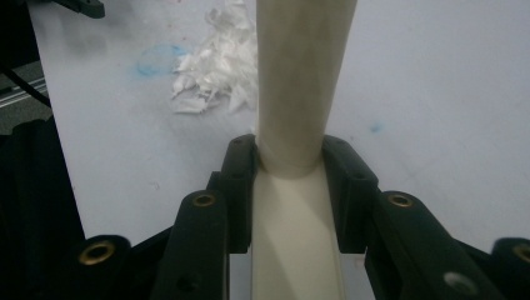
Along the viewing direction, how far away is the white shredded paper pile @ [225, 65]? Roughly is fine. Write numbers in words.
twenty-five centimetres
